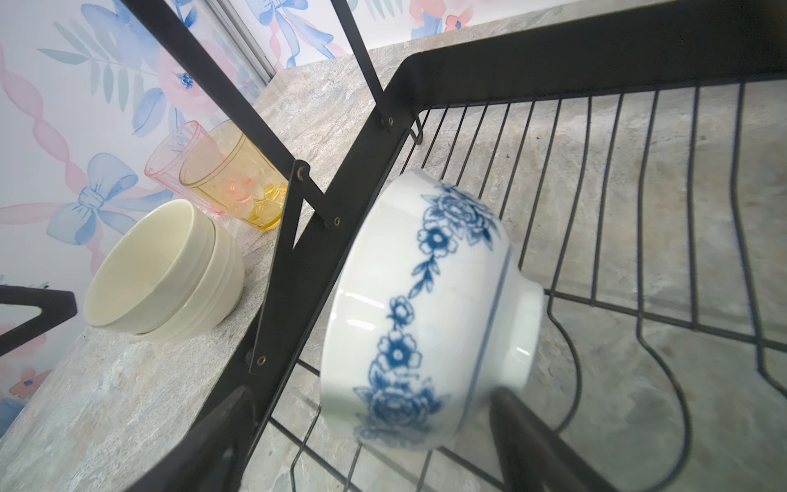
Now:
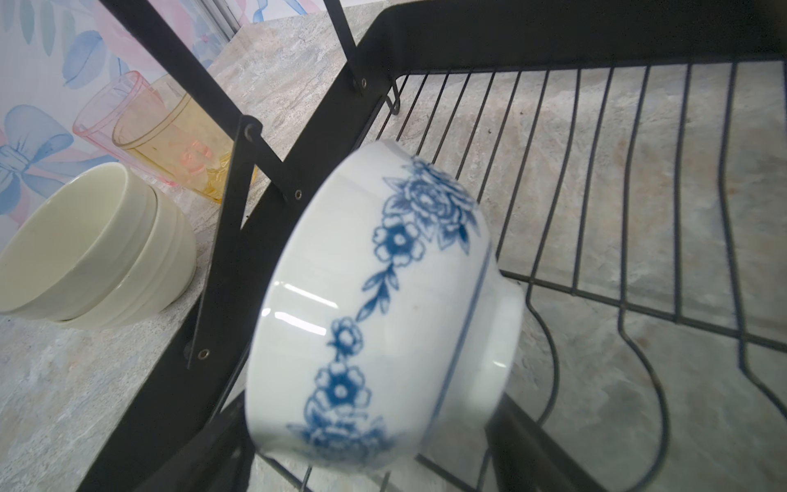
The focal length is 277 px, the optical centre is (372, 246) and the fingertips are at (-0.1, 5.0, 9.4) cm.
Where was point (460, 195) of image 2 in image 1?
[482, 207]
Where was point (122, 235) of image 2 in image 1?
[190, 260]
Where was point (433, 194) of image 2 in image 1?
[460, 206]
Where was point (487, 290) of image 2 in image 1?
[510, 283]
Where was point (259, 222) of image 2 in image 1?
[305, 246]
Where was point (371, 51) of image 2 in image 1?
[397, 94]
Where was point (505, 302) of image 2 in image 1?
[526, 296]
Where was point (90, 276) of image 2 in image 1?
[166, 296]
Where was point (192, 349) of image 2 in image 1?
[252, 355]
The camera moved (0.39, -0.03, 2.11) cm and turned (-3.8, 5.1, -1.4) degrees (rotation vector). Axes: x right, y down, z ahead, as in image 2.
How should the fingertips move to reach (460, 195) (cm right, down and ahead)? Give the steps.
In image 1: (482, 207)
Lens distortion: small, but non-square pixels can throw off triangulation
Estimated depth ≈ 8.2 cm
Right of the camera = (x − centre x) × depth ÷ focal length = (460 − 372) × 8.2 ÷ 277 = 2.6 cm
Down from the camera = (y − centre y) × depth ÷ focal length = (195 − 246) × 8.2 ÷ 277 = -1.5 cm
Offset = (right, down, depth) − fingertips = (2.6, -1.5, 8.2) − (-0.1, 5.0, 9.4) = (2.7, -6.5, -1.2) cm
Between the fingers? no
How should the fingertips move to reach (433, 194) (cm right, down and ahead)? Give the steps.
In image 1: (460, 206)
Lens distortion: small, but non-square pixels can throw off triangulation
Estimated depth ≈ 7.6 cm
Right of the camera = (x − centre x) × depth ÷ focal length = (433 − 372) × 7.6 ÷ 277 = 1.7 cm
Down from the camera = (y − centre y) × depth ÷ focal length = (194 − 246) × 7.6 ÷ 277 = -1.4 cm
Offset = (right, down, depth) − fingertips = (1.7, -1.4, 7.6) − (-0.1, 5.0, 9.4) = (1.8, -6.4, -1.8) cm
Between the fingers? no
